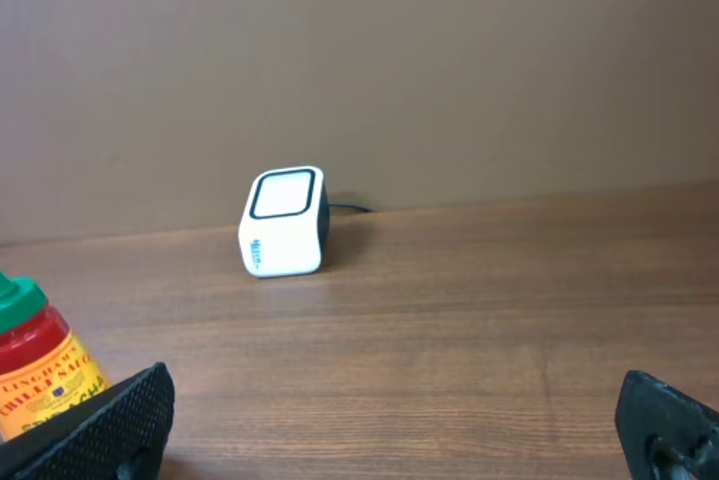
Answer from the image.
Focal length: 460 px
With respect to the bottle, the scanner is positioned to the right in the frame.
the bottle is the destination; in depth from the camera, the scanner goes closer
In this shot, the vertical image direction of the bottle with respect to the scanner is down.
